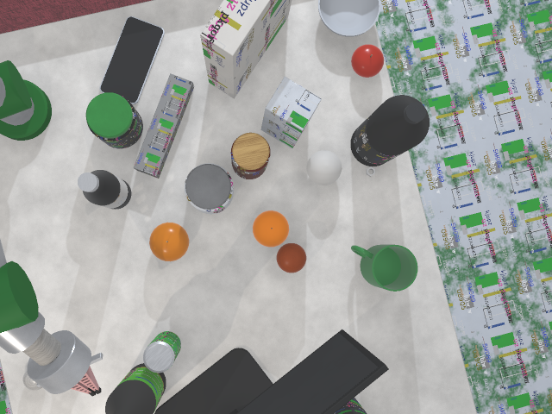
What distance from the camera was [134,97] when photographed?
1.232 metres

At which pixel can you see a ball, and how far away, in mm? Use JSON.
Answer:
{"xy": [291, 258], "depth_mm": 1183}

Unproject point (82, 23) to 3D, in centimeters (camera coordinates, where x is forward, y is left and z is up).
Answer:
(124.3, 37.5, 35.5)

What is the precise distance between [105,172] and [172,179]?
6.87 inches

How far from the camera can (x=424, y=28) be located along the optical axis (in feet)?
7.121

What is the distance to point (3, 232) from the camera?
3.974 feet

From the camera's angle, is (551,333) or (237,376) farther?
(551,333)

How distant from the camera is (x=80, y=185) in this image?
0.997m

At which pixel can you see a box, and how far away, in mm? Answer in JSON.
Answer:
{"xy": [164, 126], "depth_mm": 1200}

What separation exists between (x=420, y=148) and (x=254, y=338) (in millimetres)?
1148

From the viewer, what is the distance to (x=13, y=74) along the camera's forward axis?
106.7 centimetres

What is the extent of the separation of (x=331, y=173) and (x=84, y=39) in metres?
0.543

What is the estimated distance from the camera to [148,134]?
119.8cm

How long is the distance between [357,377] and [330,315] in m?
0.402

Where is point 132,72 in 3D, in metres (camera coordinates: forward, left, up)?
(1.235, 0.276, 0.259)

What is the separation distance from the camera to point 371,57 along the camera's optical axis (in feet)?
3.979

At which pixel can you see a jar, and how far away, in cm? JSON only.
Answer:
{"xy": [114, 120], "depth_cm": 111.9}

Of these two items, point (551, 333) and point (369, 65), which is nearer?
point (369, 65)

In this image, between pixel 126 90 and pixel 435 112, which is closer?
pixel 126 90

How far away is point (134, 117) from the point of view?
1.139m
